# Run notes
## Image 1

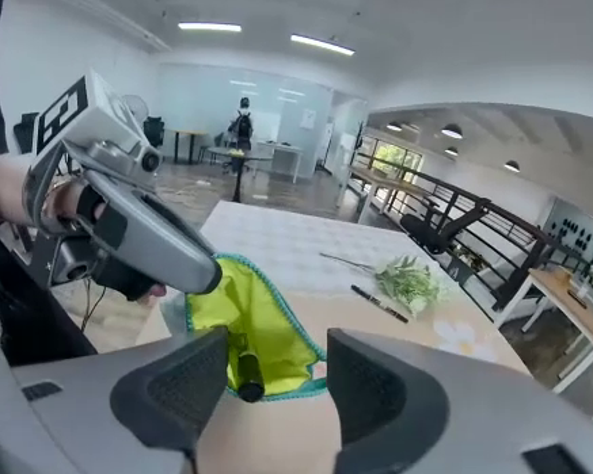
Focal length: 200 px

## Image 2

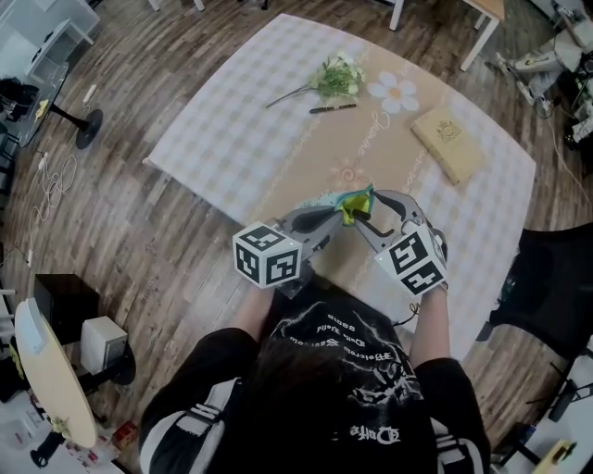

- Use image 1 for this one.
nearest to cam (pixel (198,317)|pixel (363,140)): pixel (198,317)
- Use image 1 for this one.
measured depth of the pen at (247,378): 3.7 inches
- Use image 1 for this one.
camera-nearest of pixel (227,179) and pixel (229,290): pixel (229,290)
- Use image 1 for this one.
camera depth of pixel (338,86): 174.3 inches
